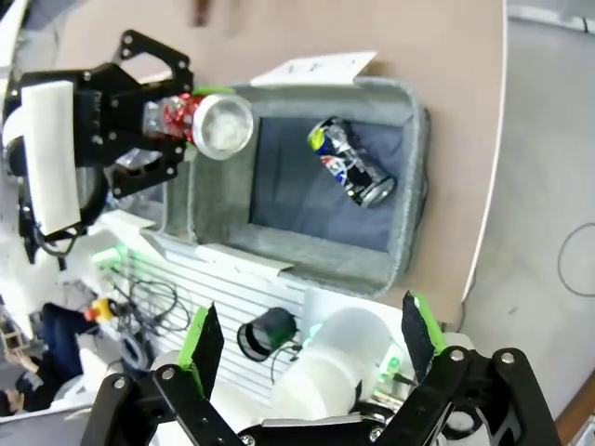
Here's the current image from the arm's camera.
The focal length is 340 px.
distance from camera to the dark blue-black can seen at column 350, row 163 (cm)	39.0
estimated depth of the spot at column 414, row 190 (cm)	31.3
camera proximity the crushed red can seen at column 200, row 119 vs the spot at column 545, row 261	crushed red can seen at column 200, row 119
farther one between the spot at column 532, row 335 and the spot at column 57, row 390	spot at column 57, row 390
